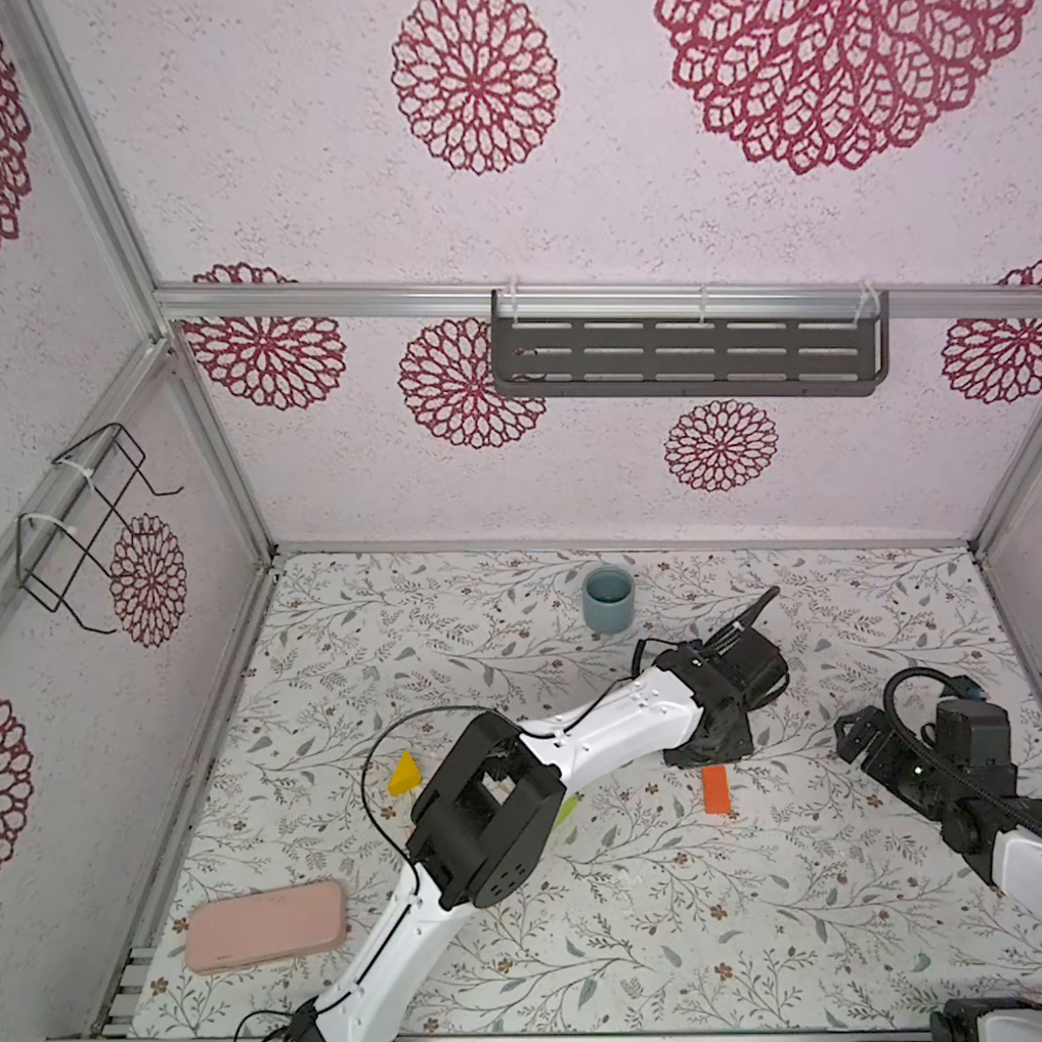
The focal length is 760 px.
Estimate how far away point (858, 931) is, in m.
0.856
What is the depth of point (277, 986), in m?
0.820
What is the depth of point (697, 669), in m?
0.718
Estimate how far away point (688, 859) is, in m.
0.908
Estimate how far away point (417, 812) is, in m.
0.600
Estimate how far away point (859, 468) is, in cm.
118.1
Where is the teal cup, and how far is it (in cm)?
(607, 596), 111.1 cm
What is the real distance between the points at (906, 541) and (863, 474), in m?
0.159
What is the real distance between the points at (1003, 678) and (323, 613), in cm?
100.0
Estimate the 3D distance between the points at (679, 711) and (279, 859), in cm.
55.1
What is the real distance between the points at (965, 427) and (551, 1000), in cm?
96.2
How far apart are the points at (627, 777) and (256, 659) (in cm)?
56.8
